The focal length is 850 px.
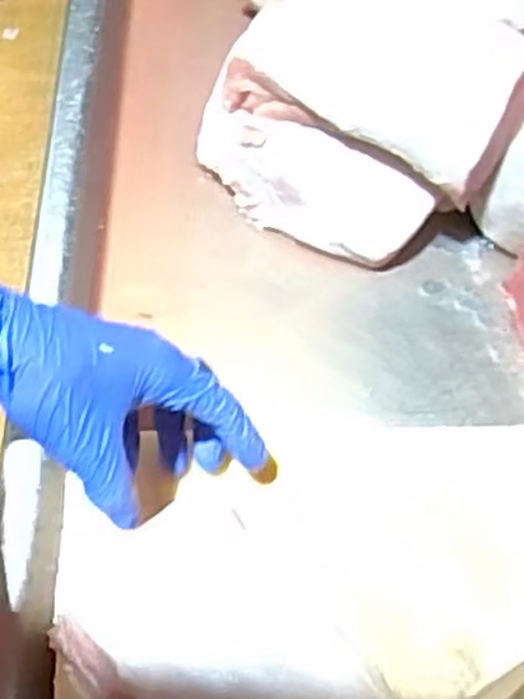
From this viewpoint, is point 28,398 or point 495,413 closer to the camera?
point 28,398

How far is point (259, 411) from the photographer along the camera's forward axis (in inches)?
21.01

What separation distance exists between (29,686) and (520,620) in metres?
0.265

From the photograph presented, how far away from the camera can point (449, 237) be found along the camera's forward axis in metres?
0.602

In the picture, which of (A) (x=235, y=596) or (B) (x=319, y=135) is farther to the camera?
(B) (x=319, y=135)

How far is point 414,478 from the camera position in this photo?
51.9 centimetres

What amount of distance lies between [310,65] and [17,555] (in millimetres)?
364

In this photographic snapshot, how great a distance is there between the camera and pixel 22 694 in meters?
0.464

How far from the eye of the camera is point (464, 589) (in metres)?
0.499

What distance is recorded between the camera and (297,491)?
51.6cm

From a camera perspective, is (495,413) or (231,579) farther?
(495,413)

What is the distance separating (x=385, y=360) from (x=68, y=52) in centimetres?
31.8

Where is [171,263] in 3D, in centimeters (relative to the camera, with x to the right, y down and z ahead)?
(-6.2, -5.9, 57.9)

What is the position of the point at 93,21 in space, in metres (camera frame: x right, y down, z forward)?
(-0.128, -0.249, 0.619)

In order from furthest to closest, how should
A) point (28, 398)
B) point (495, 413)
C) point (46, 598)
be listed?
point (495, 413)
point (46, 598)
point (28, 398)

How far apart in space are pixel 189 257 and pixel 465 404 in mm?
203

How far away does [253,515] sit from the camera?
51.1 centimetres

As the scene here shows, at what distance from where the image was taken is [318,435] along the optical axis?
0.529 metres

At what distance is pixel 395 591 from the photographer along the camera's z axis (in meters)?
0.502

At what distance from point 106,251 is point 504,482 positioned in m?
0.290

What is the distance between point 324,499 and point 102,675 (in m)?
0.159

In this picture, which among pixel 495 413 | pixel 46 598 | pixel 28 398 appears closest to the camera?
pixel 28 398

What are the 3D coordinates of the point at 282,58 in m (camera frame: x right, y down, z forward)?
(0.014, -0.200, 0.571)
